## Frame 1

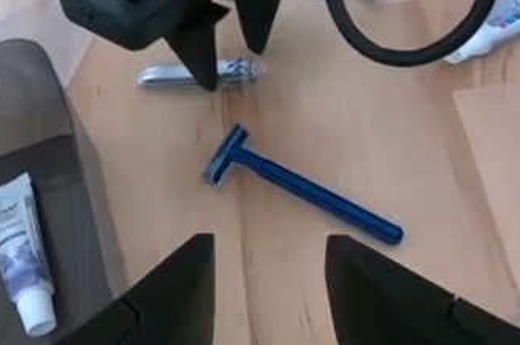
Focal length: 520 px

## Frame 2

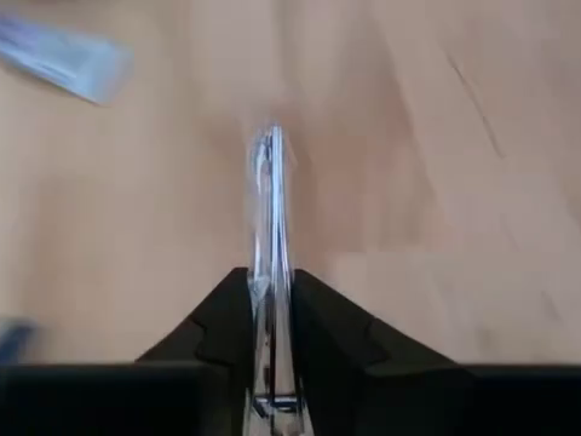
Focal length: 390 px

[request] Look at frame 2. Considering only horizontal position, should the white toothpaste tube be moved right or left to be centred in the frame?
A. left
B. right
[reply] B
